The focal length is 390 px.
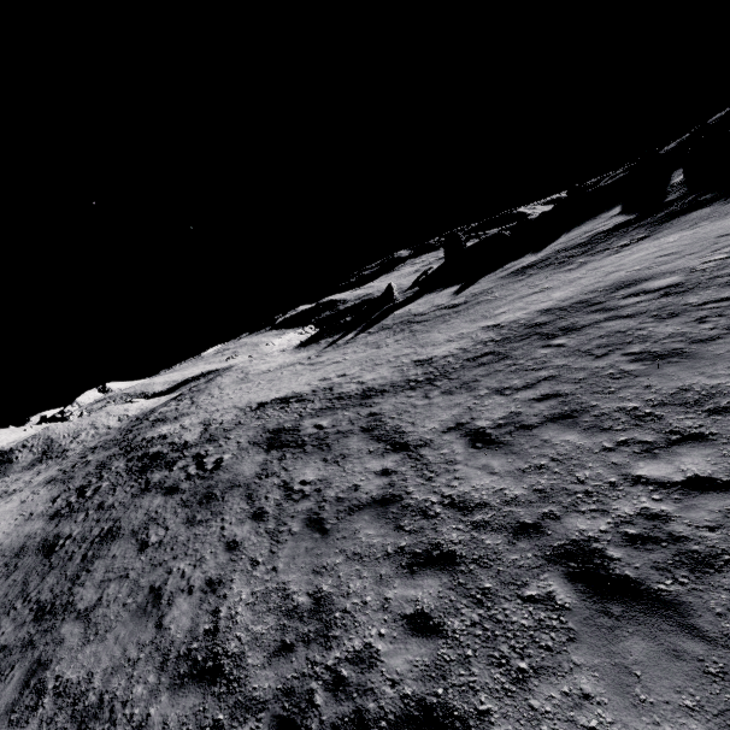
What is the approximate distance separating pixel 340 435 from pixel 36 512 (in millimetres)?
16559

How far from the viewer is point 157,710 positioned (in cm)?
602

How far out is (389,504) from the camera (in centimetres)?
794

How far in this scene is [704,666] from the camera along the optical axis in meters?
3.50

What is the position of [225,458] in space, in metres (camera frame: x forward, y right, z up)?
(15.39, -5.56, -3.72)

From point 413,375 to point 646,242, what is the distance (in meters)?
13.9

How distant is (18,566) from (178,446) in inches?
285

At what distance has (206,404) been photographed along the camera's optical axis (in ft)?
90.3

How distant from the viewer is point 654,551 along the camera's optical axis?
182 inches

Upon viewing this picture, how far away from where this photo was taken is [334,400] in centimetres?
1683

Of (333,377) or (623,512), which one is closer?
(623,512)

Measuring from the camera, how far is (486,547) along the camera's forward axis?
19.1ft

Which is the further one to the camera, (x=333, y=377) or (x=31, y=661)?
(x=333, y=377)

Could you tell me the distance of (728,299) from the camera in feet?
30.6

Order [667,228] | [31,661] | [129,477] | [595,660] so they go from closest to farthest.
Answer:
[595,660]
[31,661]
[129,477]
[667,228]

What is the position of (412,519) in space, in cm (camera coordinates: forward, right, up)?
(717, 87, -285)

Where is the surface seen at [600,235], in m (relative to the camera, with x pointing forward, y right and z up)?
(26.20, 15.99, 8.81)

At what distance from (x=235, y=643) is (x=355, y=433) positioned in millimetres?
6607

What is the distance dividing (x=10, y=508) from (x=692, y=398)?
2925 centimetres

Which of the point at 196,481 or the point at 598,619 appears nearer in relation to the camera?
the point at 598,619

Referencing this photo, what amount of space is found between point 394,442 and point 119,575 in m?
8.24

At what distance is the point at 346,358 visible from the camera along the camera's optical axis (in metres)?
25.7

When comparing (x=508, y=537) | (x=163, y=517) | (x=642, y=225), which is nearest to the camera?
(x=508, y=537)
